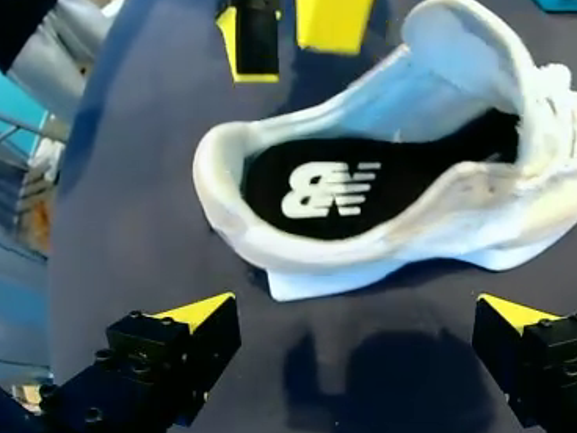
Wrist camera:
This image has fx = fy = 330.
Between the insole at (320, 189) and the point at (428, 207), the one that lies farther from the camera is the insole at (320, 189).
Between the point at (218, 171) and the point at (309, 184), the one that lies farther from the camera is the point at (309, 184).
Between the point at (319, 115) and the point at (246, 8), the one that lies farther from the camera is the point at (319, 115).
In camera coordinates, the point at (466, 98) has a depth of 15 centimetres.
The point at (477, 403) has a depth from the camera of 17 centimetres.
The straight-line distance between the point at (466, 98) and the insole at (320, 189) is 10 centimetres.
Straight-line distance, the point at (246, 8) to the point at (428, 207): 11 centimetres.
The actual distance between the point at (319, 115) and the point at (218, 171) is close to 7 centimetres.
